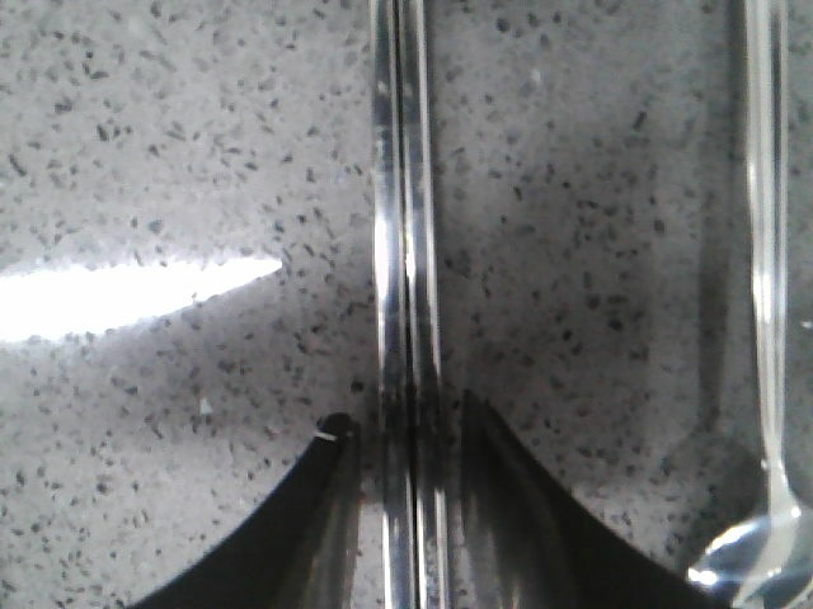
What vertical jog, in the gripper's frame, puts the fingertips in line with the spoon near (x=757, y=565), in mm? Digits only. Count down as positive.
37
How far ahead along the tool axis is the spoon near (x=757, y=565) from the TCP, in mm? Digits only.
14
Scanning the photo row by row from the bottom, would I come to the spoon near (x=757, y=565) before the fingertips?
yes
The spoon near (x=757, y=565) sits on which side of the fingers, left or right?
right
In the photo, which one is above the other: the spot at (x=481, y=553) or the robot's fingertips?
the robot's fingertips
